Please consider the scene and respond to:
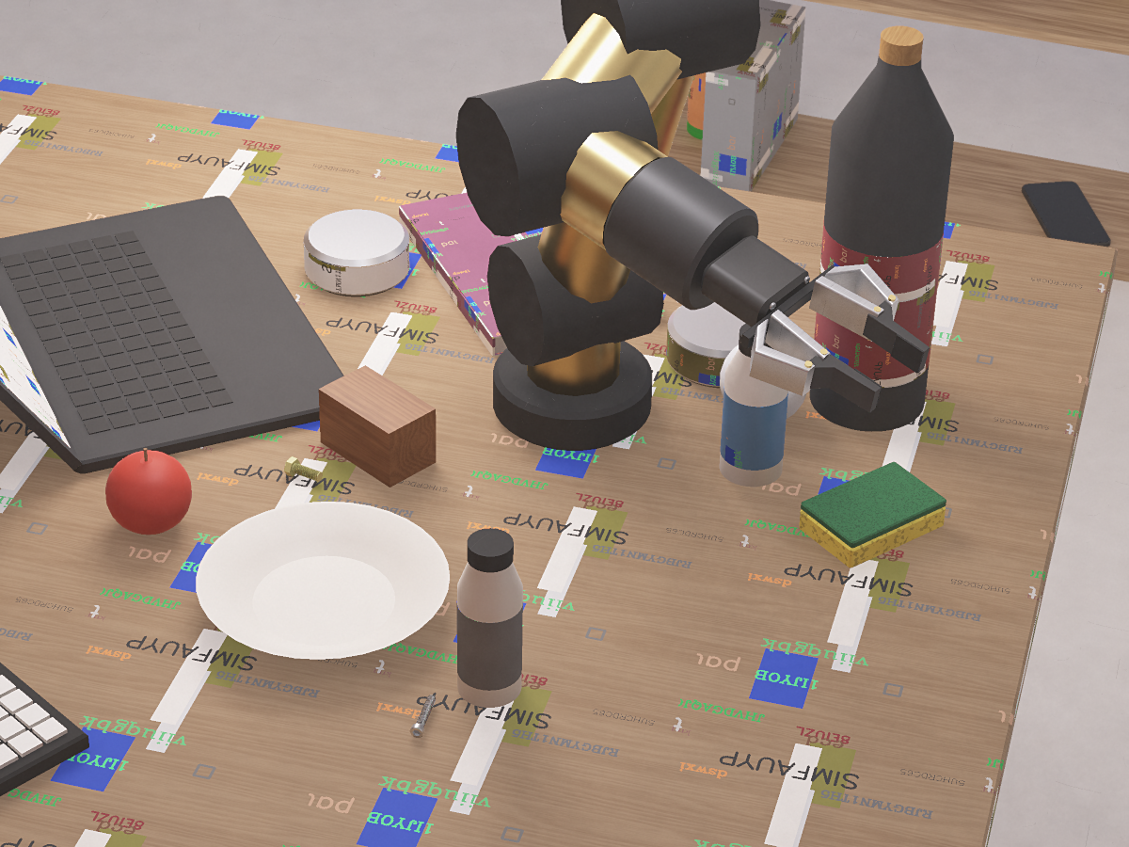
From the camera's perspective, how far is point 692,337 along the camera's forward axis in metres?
2.227

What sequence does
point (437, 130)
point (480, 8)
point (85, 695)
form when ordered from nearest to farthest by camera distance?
point (85, 695), point (437, 130), point (480, 8)

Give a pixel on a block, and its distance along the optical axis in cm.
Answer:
(377, 425), 210.1 cm

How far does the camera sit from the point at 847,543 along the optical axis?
2.043m

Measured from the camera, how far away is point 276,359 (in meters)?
2.232

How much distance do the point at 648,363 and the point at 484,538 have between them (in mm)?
367

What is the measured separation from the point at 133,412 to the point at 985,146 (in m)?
1.853

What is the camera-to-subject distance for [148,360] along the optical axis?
7.303 ft

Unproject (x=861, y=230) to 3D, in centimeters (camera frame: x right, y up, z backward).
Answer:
(21.4, 13.9, -209.4)

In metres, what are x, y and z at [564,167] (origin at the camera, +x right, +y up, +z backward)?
(0.000, 0.160, -1.820)

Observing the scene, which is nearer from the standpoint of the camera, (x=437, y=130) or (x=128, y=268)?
(x=128, y=268)

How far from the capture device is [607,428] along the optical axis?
215.4cm

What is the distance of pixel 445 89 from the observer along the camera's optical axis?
12.681 feet

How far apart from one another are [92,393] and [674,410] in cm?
43.9

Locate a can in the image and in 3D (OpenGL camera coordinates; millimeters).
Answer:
(357,252), at (-165, 136, -2317)

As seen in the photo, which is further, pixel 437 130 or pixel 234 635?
pixel 437 130

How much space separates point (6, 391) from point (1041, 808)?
115.8cm

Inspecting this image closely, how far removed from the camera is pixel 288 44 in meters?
3.960

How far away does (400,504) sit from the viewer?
2.105 metres
